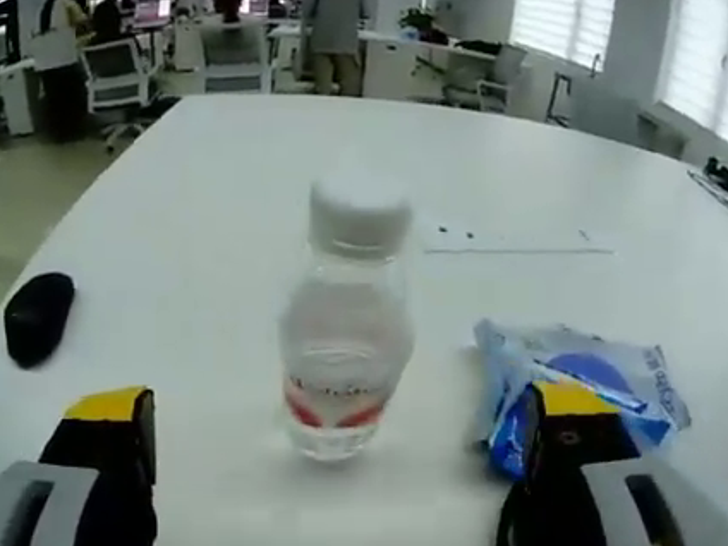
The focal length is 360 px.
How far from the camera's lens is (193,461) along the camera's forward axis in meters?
0.19

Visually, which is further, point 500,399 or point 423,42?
point 423,42

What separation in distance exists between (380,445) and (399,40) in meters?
3.12

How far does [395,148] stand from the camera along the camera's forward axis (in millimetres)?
599

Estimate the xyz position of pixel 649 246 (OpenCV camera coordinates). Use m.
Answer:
(0.478, -0.026, 0.465)

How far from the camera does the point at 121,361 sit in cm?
23.1

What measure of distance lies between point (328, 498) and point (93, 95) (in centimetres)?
278.2

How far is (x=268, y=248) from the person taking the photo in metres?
0.36

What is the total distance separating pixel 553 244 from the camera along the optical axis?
42.7 centimetres

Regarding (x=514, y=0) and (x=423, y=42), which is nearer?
(x=423, y=42)

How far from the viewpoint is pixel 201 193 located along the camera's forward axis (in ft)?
1.39

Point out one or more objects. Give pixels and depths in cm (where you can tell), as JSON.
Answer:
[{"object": "mouse", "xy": [38, 316], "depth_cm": 20.9}, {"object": "water bottle", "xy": [345, 320]}, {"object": "blue packet", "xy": [591, 361], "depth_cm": 27.0}, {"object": "white table", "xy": [206, 217], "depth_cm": 38.7}]

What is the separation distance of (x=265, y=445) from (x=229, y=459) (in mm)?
26

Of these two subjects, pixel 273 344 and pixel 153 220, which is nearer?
pixel 273 344

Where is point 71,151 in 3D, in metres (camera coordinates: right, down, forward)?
(-2.340, -0.901, 2.081)

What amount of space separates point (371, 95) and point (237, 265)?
288.9cm

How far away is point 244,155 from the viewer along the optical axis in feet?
1.70

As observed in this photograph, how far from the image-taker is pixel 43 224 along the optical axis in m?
1.41
